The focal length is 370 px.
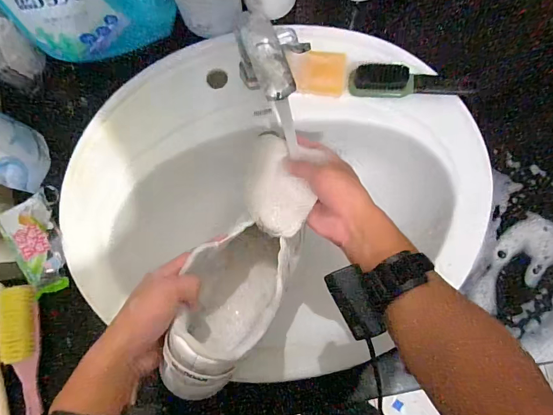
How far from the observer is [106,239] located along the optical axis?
471mm

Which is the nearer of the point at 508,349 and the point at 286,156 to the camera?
the point at 508,349

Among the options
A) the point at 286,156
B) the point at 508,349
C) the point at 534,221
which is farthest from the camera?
the point at 534,221

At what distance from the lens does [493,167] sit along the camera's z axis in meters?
0.490

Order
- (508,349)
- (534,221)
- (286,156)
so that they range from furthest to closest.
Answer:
(534,221) > (286,156) > (508,349)

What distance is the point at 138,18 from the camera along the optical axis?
46.7 cm

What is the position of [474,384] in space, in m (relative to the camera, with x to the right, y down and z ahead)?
(0.167, 0.150, 0.295)

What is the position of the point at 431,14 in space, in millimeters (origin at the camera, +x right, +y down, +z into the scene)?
(223, -276, 539)

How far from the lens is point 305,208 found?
1.403 ft

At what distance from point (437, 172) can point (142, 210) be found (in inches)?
15.62

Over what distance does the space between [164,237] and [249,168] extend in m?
0.157

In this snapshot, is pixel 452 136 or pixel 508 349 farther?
pixel 452 136

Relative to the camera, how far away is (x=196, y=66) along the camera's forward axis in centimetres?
49.0

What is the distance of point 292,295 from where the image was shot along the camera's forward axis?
528 mm

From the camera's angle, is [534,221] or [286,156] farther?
[534,221]

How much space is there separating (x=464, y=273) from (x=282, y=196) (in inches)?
10.05

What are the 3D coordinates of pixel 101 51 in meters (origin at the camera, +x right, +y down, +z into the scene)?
(-0.224, -0.198, 0.493)

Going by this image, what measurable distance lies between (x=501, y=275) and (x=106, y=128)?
1.801ft

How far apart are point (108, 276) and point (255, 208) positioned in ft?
0.686

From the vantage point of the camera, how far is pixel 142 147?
0.489 metres

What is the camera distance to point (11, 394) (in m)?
0.450

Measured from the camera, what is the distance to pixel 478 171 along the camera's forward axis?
1.570ft

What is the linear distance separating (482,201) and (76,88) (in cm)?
57.4
